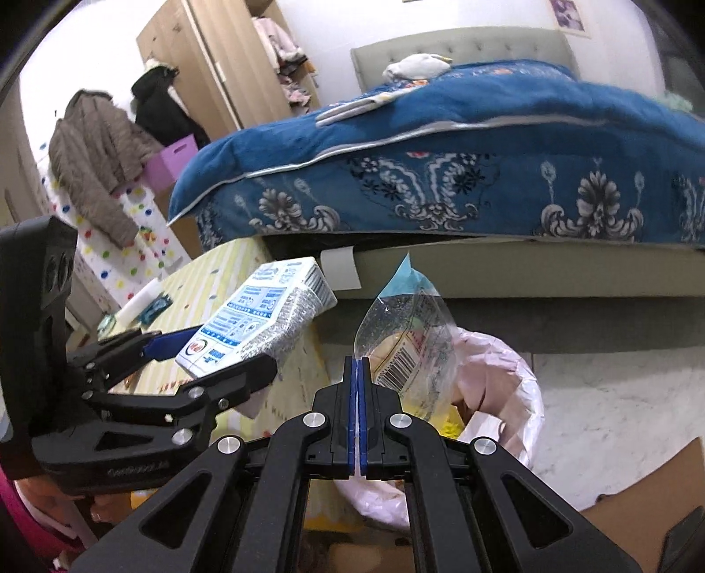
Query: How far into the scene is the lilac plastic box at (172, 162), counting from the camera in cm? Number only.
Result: 114.2
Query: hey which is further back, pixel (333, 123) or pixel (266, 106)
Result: pixel (266, 106)
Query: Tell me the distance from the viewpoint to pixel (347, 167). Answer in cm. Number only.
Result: 40.7
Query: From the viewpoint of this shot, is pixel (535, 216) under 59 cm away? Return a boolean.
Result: True
